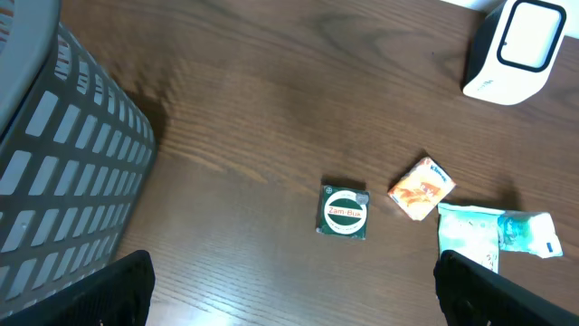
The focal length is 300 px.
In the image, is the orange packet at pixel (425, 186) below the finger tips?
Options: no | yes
no
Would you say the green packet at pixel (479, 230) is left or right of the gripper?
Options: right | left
right
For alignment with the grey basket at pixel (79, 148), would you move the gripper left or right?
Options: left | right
left
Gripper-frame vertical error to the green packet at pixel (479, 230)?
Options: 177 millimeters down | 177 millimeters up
177 millimeters down
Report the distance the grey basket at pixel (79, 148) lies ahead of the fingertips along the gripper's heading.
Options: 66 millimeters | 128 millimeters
128 millimeters
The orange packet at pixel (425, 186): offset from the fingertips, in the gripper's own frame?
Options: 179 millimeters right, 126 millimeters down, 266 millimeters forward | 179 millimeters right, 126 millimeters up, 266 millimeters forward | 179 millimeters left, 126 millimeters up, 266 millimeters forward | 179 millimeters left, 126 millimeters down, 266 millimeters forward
179 millimeters right, 126 millimeters down, 266 millimeters forward
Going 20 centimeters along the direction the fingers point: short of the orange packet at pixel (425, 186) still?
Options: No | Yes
Yes
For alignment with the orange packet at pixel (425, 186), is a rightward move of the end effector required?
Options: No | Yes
Yes
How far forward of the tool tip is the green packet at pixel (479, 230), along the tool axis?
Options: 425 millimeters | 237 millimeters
237 millimeters
